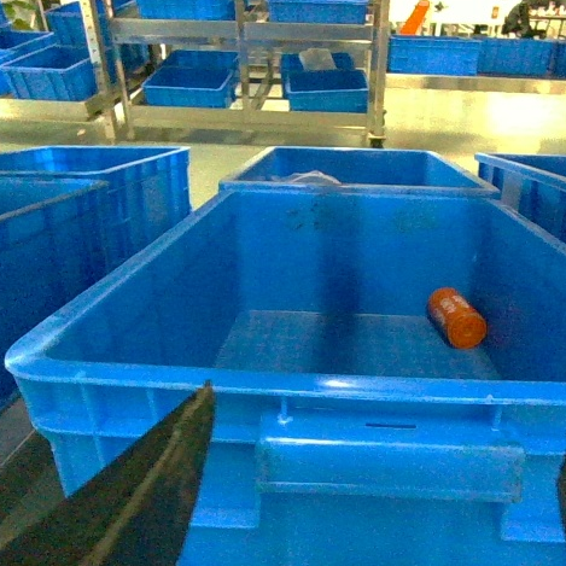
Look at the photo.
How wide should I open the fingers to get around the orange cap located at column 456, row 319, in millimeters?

approximately 45 millimeters

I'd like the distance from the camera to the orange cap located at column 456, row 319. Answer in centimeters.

approximately 54.2 centimeters

